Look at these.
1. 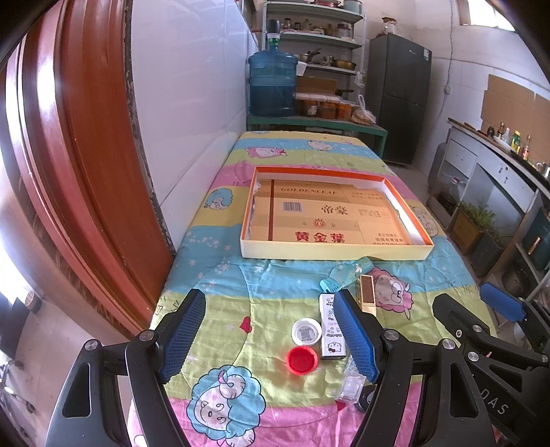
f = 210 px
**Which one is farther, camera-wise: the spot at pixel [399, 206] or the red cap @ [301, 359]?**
The spot at pixel [399, 206].

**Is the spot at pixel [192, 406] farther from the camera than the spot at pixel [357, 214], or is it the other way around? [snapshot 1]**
The spot at pixel [357, 214].

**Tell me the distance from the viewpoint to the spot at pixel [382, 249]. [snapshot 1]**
About 271 millimetres.

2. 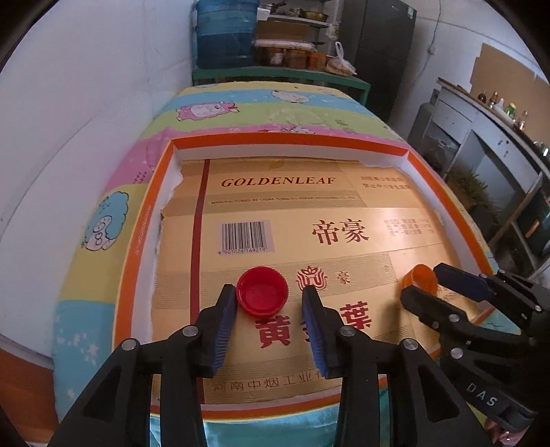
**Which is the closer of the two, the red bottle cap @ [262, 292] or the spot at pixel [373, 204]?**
The red bottle cap @ [262, 292].

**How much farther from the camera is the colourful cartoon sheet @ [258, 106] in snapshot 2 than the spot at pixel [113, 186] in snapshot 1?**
192 millimetres.

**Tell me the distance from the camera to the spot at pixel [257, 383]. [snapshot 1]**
About 169 millimetres.

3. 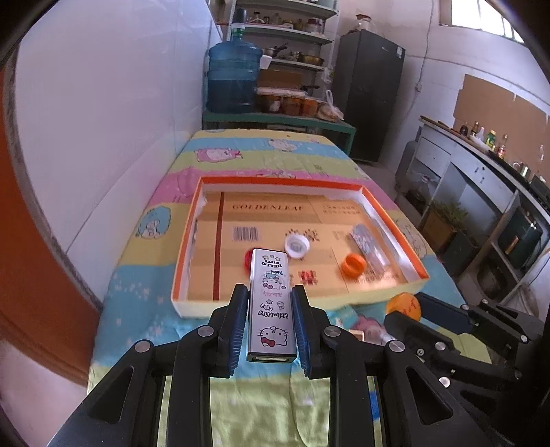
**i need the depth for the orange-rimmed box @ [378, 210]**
About 337 millimetres.

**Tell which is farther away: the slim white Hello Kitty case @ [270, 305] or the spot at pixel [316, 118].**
The spot at pixel [316, 118].

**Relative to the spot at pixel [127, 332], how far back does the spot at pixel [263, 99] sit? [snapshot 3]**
About 782 millimetres.

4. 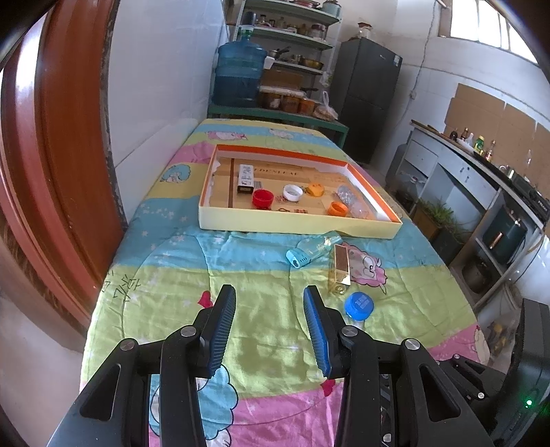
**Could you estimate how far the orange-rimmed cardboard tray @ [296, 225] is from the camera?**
About 266 millimetres.

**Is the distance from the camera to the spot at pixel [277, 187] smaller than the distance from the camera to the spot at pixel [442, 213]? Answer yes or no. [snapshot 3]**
Yes.

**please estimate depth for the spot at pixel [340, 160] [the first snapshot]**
About 582 millimetres.

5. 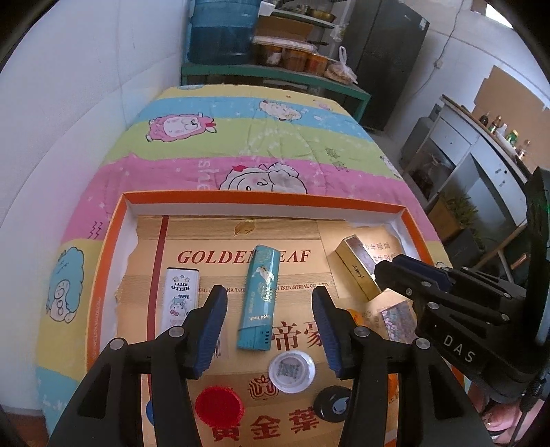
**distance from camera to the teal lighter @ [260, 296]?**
About 145 millimetres.

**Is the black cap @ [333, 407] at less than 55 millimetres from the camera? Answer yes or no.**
No.

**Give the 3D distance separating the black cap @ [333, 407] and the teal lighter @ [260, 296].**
About 100 millimetres.

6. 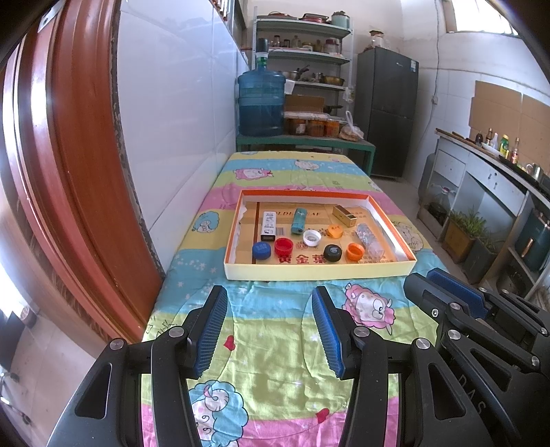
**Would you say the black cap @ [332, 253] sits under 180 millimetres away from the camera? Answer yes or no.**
No.

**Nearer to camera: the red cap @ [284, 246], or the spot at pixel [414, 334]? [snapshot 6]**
The spot at pixel [414, 334].

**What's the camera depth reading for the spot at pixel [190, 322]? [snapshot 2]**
About 116 millimetres.

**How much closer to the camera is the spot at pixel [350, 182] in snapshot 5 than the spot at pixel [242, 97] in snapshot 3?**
618 millimetres.

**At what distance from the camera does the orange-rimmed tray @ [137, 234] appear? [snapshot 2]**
About 121 millimetres.

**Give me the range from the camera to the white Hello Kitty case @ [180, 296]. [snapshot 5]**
About 133 millimetres.

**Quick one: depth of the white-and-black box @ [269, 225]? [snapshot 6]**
About 380 millimetres.

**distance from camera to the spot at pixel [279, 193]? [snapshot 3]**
About 371 millimetres.

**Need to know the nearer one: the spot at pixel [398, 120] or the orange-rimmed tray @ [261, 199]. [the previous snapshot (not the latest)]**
The orange-rimmed tray @ [261, 199].

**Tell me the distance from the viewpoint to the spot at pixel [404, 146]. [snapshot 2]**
About 323 millimetres.

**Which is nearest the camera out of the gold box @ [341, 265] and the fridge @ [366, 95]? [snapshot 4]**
The gold box.

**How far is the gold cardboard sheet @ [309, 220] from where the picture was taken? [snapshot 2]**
About 170 millimetres.

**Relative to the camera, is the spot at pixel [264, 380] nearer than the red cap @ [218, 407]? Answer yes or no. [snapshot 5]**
No.

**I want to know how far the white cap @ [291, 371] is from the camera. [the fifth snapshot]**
About 127 millimetres.

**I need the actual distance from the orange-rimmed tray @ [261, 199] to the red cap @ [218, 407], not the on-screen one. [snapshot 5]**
About 168 millimetres.

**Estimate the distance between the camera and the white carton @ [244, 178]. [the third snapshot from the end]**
About 333 millimetres.

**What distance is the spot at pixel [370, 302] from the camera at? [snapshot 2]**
About 134 millimetres.

